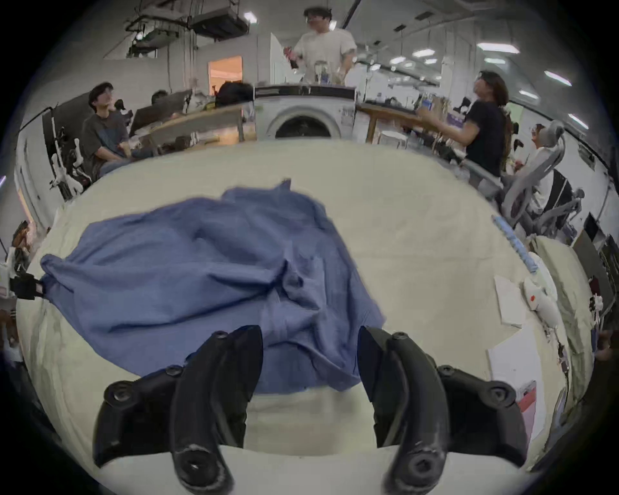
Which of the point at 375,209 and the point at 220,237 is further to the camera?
the point at 375,209

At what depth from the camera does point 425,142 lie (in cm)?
338.3

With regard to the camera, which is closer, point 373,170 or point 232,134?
point 373,170

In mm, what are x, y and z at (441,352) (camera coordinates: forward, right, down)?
(136, 136, 107)

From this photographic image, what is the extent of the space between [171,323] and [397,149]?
38.91 inches

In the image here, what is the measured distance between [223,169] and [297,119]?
72.3 centimetres

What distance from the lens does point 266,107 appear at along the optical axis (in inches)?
32.44

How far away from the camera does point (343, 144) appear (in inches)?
26.39

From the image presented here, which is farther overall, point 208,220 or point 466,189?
point 466,189

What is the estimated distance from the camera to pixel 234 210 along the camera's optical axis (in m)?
0.216

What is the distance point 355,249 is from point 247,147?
0.646 metres

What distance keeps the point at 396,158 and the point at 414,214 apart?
0.410 m

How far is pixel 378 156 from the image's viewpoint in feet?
1.917

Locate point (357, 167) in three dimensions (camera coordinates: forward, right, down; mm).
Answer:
(464, 133, -223)

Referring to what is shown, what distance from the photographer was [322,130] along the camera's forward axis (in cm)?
95.8

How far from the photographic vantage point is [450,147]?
2466mm

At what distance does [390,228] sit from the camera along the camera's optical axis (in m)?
0.271
